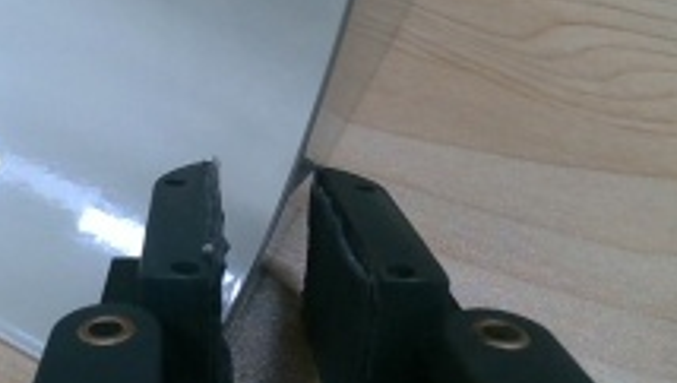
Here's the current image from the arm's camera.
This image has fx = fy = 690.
Distance of the glossy base plate at (93, 90) relative to the surface at (431, 280)? Tell me briefly.
=> Approximately 8 cm.
Say the depth of the glossy base plate at (93, 90). Answer in a sentence.
=> I'd estimate 13 cm.
How far into the scene is the surface at (403, 182), counting from the camera? Tell me briefly.
=> Depth: 13 cm.
Say how far the surface at (488, 248) is from the surface at (17, 261). Tell me briefly.
=> Straight line: 8 cm.
Out of the surface at (428, 343) and the surface at (460, 207), which one is the farther away? Answer in a sentence.
=> The surface at (460, 207) is farther.
Quick one: depth of the surface at (431, 280)? Tell me briefly.
=> About 8 cm from the camera.
What's the depth to the surface at (17, 261)? Tell me briefly.
=> Somewhere near 11 cm.
